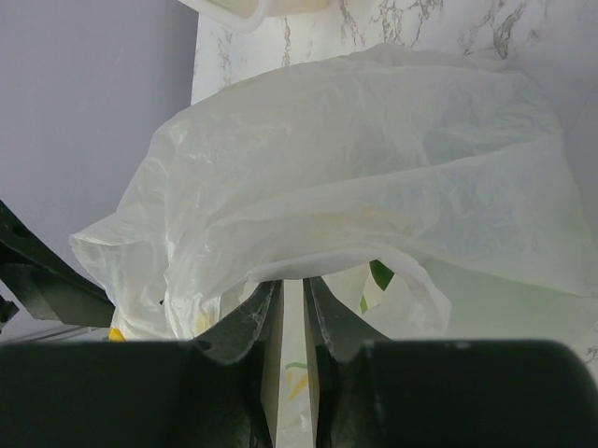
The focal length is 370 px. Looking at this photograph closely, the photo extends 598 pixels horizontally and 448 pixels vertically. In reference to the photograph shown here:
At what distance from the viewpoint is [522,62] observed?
0.262 m

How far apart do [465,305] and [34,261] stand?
1.006 feet

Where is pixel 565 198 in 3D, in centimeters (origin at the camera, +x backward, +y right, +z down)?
(-24.8, 18.4, -1.8)

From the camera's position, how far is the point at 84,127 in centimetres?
64.5

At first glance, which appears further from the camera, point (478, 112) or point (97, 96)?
point (97, 96)

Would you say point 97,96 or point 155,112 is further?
point 155,112

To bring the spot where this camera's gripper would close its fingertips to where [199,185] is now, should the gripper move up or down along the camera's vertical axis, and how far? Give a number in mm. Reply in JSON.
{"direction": "up", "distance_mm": 42}

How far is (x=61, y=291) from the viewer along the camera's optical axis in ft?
0.699

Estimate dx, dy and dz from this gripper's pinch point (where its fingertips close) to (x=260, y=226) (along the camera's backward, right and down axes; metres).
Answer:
(-0.009, -0.014, -0.020)

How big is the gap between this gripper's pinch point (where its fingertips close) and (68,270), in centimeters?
14.7

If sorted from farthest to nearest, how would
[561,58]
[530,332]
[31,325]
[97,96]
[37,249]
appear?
[31,325], [97,96], [530,332], [561,58], [37,249]

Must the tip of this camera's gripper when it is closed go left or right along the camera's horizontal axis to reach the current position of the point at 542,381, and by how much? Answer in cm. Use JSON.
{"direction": "right", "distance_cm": 2.3}

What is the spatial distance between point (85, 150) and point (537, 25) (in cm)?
69.4

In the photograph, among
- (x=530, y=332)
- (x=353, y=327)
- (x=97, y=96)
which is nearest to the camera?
(x=353, y=327)

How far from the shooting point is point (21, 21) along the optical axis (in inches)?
20.71

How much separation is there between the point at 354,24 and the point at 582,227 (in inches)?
10.88

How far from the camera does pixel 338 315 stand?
3.71 inches

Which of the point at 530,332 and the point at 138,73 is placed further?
the point at 138,73

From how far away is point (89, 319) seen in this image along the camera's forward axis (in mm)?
225

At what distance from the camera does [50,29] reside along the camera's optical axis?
1.804ft

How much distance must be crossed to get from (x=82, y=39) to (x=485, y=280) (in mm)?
667

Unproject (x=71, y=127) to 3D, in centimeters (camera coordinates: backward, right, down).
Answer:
(-63.3, -39.5, -17.1)

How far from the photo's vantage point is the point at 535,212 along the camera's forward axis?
24.5cm

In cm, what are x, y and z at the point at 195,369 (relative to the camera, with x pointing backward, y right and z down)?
(-3.9, -1.1, 1.6)

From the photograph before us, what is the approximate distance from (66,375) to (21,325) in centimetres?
85.4

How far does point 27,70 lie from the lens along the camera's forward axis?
0.558 m

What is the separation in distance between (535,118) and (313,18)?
0.272 metres
